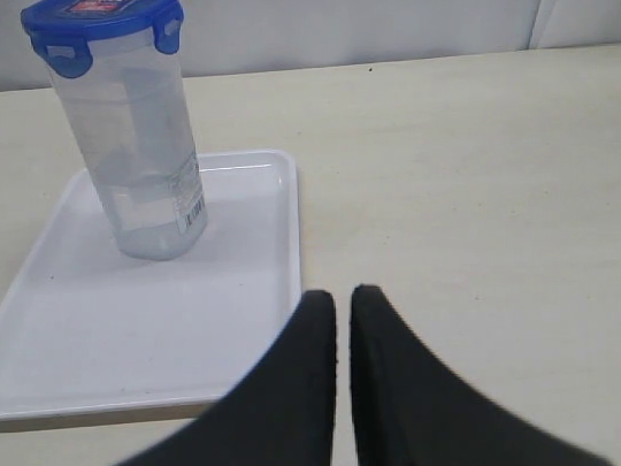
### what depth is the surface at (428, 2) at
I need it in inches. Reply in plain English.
From where the picture was taken, the surface at (428, 2) is about 25.9 in away.

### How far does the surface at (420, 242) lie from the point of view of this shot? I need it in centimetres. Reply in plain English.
The surface at (420, 242) appears at a camera distance of 42.1 cm.

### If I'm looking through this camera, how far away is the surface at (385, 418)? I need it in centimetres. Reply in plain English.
The z-distance from the camera to the surface at (385, 418) is 7.0 cm.

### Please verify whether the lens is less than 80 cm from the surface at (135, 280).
Yes.

